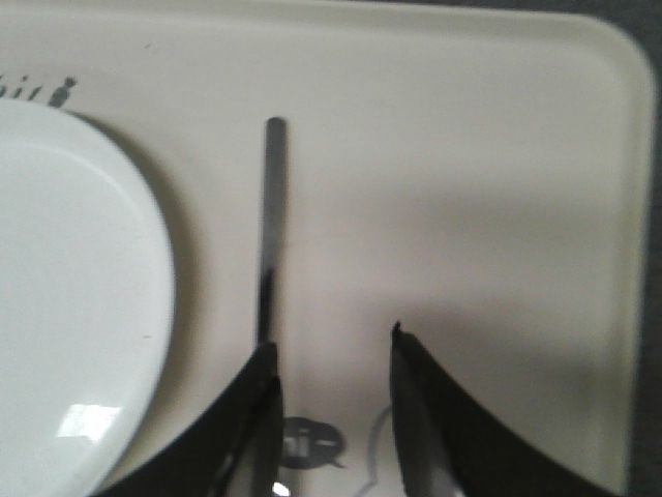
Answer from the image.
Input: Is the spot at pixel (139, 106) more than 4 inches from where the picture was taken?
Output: yes
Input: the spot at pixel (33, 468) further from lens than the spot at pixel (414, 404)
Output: yes
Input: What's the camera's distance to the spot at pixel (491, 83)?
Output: 8.7 inches
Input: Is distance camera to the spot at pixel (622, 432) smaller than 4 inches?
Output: no
